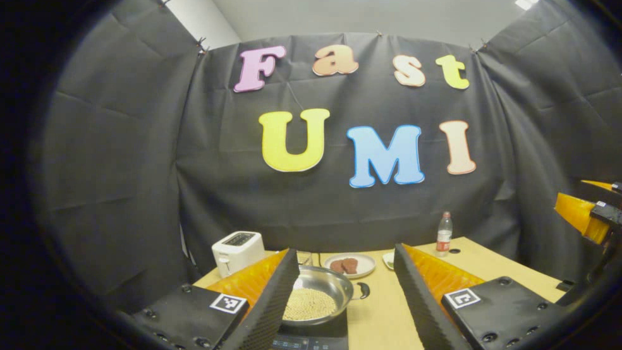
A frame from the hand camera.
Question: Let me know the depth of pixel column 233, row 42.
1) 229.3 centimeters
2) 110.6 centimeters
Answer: 1) 229.3 centimeters

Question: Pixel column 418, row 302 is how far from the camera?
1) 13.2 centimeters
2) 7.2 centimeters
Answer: 2) 7.2 centimeters

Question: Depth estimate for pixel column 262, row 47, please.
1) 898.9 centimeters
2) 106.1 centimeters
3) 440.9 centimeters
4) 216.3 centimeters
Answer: 2) 106.1 centimeters

